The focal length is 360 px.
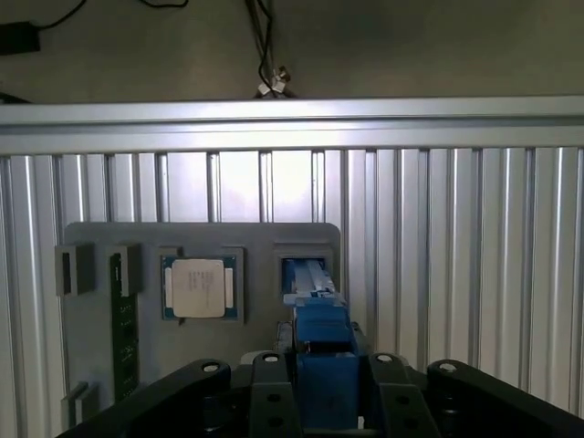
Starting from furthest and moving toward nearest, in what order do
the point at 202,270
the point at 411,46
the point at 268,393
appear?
the point at 411,46 > the point at 202,270 > the point at 268,393

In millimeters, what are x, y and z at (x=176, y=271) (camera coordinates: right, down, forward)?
(-82, 34, 256)

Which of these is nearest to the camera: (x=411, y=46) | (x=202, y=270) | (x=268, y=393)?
(x=268, y=393)

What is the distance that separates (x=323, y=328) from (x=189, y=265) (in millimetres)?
156

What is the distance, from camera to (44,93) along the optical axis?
108.3cm

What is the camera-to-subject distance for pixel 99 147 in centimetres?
26.9

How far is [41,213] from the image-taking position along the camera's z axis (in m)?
0.27

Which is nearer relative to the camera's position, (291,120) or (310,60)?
(291,120)

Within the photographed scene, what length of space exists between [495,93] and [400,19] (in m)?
0.36

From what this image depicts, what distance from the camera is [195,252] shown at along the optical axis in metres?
0.27

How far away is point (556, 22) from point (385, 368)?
1371 mm

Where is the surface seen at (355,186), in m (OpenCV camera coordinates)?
(0.048, -0.028, 0.271)

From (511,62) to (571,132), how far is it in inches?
39.16

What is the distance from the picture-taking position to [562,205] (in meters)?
0.27

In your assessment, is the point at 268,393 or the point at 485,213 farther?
the point at 485,213

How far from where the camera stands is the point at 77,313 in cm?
27.1

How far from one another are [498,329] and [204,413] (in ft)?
0.84

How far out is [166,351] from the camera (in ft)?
0.90

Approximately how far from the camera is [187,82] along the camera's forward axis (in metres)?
1.07

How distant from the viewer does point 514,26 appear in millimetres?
1051

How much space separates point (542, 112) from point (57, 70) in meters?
1.27

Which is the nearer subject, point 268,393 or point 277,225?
point 268,393

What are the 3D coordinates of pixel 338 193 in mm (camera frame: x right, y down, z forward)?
(35, -22, 271)
